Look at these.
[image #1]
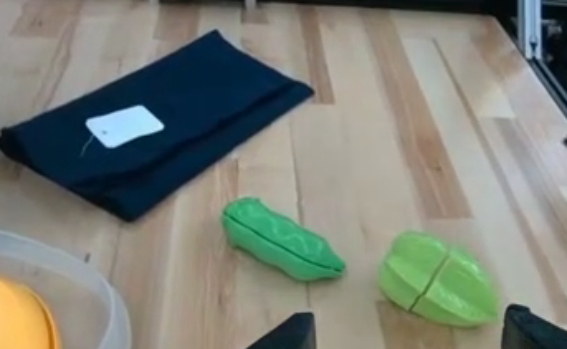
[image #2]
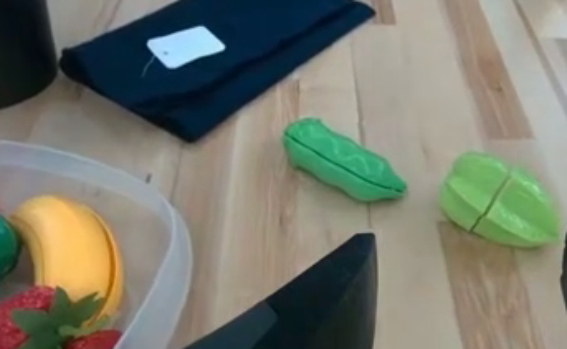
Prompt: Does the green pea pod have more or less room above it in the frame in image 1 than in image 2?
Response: more

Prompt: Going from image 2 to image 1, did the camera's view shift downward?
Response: no

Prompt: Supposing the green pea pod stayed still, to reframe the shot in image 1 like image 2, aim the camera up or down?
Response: down

